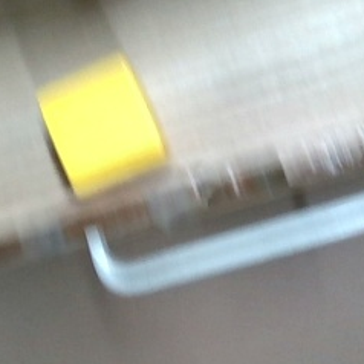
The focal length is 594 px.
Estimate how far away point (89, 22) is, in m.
0.338
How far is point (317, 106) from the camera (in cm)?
33.9
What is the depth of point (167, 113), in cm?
34.0
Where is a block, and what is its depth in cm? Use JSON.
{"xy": [101, 123], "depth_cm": 29.1}
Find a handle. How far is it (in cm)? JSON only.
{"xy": [253, 240], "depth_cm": 38.5}
